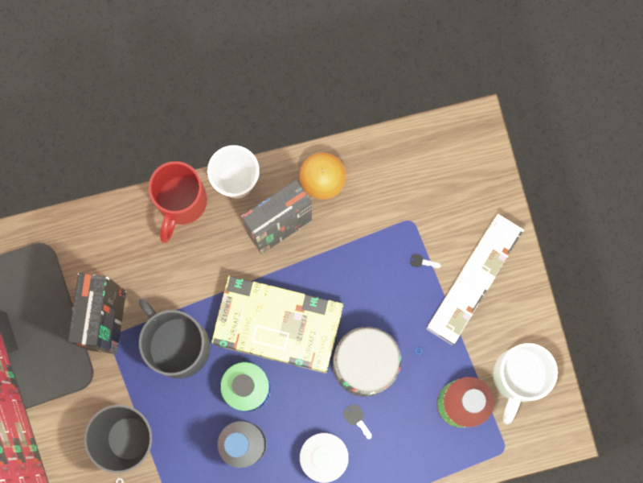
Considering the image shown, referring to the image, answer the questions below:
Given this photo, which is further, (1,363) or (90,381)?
(90,381)

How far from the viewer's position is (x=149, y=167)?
2703mm

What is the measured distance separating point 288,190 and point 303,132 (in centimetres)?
88.8

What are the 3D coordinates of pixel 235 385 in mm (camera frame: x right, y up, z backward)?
(-113, -189, -1834)

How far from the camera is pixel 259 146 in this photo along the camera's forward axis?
2710 mm

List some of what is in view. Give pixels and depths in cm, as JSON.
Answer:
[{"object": "mug", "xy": [524, 376], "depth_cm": 196.8}, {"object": "bottle", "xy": [324, 457], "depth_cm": 180.1}]

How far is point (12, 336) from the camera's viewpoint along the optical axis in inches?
76.85

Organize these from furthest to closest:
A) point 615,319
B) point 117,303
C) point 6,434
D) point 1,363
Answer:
point 615,319 > point 117,303 > point 1,363 > point 6,434

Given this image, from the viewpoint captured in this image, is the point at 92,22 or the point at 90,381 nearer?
the point at 90,381

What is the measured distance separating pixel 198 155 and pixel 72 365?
827 millimetres

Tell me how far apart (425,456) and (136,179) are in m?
0.994

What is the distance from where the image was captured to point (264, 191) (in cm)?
200.7

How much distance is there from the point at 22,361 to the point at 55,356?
47mm

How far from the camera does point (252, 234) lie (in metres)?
1.853

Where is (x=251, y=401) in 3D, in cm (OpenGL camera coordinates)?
(-9.3, -21.3, -185.9)

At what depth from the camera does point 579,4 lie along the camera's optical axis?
2752 millimetres

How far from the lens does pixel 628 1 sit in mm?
2753

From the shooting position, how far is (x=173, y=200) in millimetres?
2001
